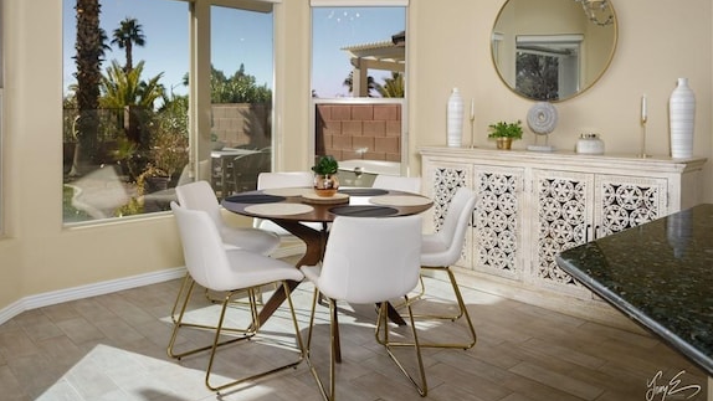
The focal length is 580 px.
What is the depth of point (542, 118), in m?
4.199
